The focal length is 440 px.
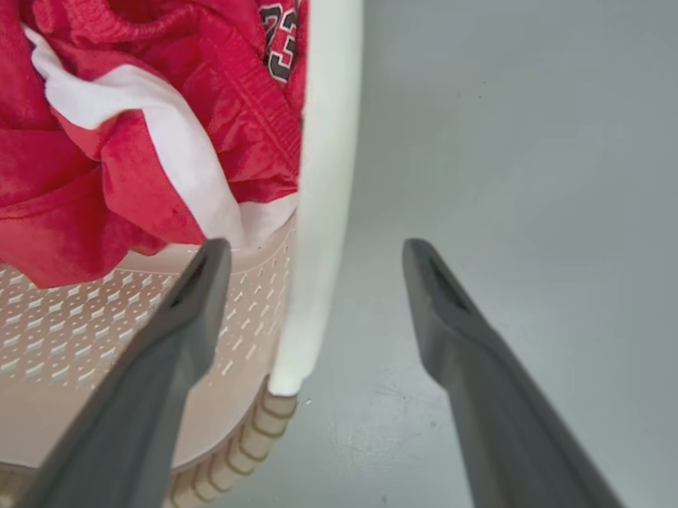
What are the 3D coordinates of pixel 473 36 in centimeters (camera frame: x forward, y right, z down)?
(23.7, 7.3, -11.9)

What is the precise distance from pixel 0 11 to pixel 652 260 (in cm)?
37.4

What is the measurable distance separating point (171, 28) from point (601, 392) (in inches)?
12.97

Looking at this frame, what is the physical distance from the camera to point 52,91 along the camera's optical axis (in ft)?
0.596

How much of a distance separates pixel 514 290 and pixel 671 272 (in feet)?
0.297

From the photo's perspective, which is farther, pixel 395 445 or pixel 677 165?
pixel 395 445

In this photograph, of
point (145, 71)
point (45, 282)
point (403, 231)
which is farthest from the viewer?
point (403, 231)

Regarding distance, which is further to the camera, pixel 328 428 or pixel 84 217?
pixel 328 428

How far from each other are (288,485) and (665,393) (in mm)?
263

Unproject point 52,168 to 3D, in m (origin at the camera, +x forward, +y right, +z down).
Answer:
(0.202, -0.141, -0.042)

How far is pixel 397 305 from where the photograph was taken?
28.7 cm

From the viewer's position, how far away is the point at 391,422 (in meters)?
0.311

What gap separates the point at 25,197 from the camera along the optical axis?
0.642 ft

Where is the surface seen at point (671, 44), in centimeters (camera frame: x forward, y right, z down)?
(23.2, 17.7, -11.1)

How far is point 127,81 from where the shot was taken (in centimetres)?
17.4

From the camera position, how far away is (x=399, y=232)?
274mm

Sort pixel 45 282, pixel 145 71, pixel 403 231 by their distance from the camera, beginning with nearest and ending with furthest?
pixel 145 71
pixel 45 282
pixel 403 231

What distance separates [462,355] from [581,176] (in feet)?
0.722

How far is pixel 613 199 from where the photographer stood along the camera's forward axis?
259mm

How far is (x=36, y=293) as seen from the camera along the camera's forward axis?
0.229m

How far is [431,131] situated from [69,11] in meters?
0.191

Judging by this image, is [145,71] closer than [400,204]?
Yes

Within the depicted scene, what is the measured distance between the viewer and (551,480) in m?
0.061
